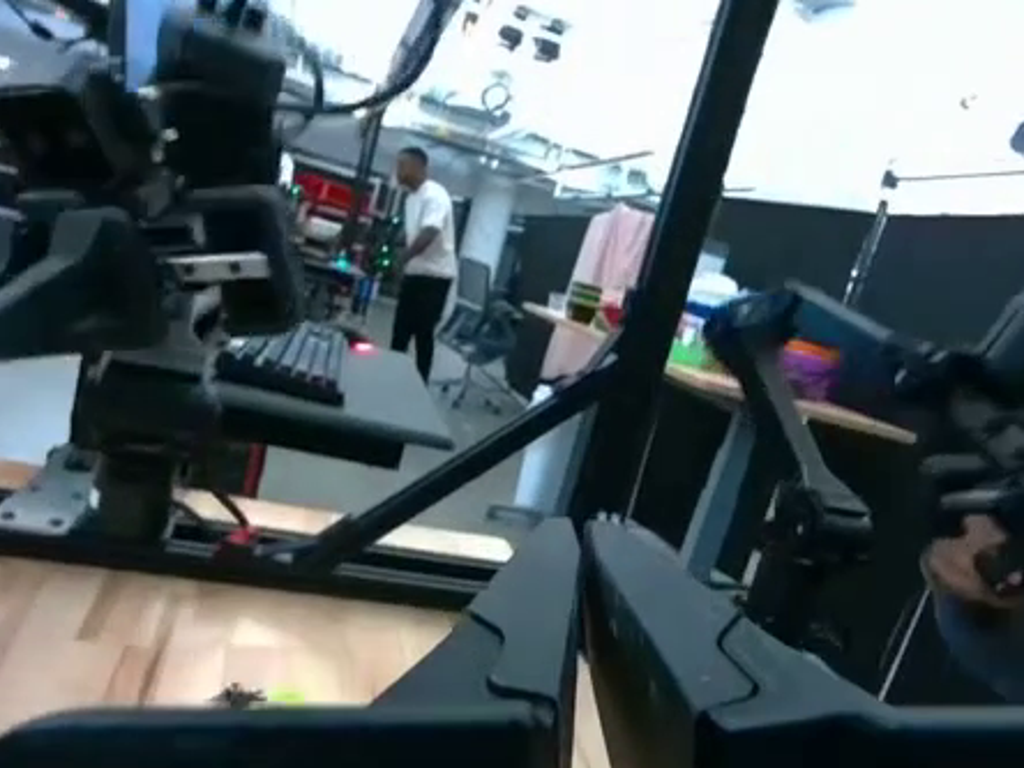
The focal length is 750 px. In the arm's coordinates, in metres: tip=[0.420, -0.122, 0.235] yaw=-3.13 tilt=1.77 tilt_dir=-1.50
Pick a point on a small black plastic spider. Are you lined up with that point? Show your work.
Small black plastic spider: pixel (238, 690)
Going straight down, the gripper lands: below the image
Gap right in the image ≈ -0.116 m
Gap up in the image ≈ 0.302 m
Image right, in the arm's axes = (cos(yaw), sin(yaw)) = (cos(-3.13), sin(-3.13)) = (-1.000, -0.012)
Image up, in the arm's axes = (-sin(yaw), cos(yaw)) = (0.012, -1.000)
Move = gap right × image right + gap up × image up = -0.116 × (-1.000, -0.012) + 0.302 × (0.012, -1.000) = (0.120, -0.301) m
Target = tip + move = (0.420, -0.122) + (0.120, -0.301) = (0.540, -0.423) m
Distance to move = √(0.120² + (-0.301)²) = 0.324 m
Lined up (within 0.02 m)? 0.324 ≥ 0.02, so no
